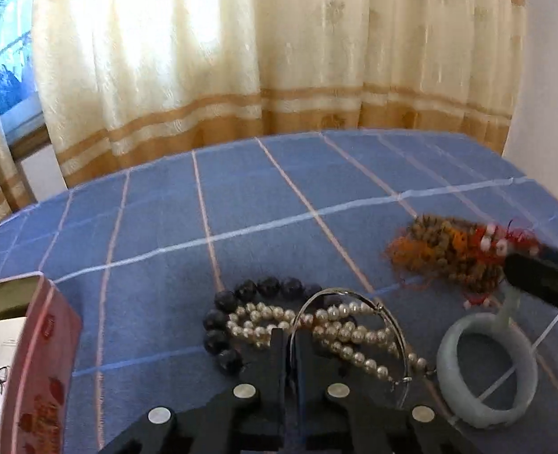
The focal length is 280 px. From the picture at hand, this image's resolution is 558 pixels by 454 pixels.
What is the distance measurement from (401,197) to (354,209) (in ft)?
0.194

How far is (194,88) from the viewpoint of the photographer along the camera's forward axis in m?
0.615

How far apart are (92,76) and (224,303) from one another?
0.689 metres

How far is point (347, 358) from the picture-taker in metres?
0.117

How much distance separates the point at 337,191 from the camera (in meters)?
0.261

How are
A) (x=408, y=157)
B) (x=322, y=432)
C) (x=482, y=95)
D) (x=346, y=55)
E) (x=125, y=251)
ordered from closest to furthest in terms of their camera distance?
(x=322, y=432)
(x=125, y=251)
(x=408, y=157)
(x=346, y=55)
(x=482, y=95)

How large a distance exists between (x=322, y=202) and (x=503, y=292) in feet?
0.574

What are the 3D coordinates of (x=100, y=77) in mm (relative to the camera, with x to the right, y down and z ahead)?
(-385, -344, 440)

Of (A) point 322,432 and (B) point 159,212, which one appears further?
(B) point 159,212

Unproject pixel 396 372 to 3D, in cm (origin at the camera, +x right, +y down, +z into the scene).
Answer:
(6.0, 7.1, 11.5)

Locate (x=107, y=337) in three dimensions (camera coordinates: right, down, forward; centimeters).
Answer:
(-11.2, 6.6, 14.1)

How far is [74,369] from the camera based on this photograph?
4.73 inches

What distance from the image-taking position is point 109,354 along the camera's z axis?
13.1 centimetres

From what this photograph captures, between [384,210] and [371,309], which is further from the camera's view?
[384,210]

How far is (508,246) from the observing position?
3.78 inches

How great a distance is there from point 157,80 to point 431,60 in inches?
34.49

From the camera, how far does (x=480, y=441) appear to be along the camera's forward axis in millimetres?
77

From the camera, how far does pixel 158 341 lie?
14.0 cm

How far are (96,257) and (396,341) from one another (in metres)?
0.237

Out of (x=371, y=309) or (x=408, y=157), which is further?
(x=408, y=157)

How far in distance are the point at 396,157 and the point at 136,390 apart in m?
0.369

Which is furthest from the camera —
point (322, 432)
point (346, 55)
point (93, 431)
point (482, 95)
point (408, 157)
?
point (482, 95)

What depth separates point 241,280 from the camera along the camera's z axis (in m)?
0.177
